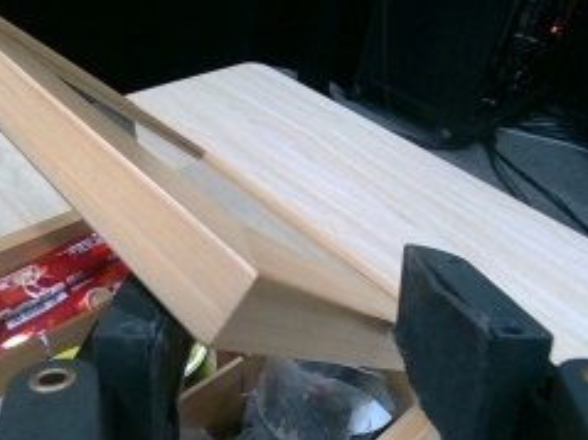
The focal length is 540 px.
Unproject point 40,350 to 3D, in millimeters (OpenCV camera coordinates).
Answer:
(-122, 63, 244)

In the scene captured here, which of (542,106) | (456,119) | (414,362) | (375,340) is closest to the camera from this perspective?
(414,362)

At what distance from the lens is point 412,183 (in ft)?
1.73

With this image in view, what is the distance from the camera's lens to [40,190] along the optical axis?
0.45 metres

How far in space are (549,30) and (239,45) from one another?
1133 mm

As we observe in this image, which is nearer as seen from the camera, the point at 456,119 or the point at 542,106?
the point at 456,119

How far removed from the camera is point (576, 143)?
2044mm

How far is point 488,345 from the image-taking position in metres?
0.07

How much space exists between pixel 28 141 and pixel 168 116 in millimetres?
495

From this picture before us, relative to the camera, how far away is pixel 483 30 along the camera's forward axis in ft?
5.29

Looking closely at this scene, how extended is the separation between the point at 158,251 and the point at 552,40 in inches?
86.60

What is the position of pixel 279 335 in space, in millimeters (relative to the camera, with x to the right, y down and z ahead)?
(-2, 18, 81)

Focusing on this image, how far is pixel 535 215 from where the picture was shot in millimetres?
511

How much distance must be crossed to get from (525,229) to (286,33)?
1425 millimetres

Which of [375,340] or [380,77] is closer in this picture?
[375,340]

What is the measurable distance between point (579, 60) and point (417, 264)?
7.070ft

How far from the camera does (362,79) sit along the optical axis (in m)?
1.88

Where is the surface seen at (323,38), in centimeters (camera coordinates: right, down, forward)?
(8.9, -57.3, 173.7)

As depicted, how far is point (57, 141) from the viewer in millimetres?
89

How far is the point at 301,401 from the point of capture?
24.0 centimetres

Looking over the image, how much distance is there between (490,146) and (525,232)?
5.035 feet

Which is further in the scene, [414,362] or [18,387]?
[414,362]

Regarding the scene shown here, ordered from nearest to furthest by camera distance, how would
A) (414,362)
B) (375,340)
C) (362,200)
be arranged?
(414,362)
(375,340)
(362,200)
